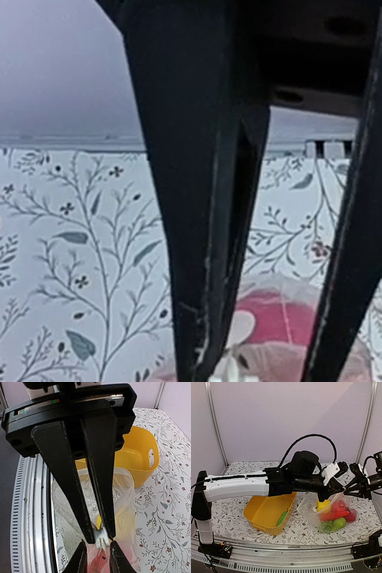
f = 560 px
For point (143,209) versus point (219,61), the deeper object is point (143,209).
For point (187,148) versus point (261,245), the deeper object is point (261,245).
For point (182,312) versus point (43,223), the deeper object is point (43,223).
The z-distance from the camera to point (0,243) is 20.1in.
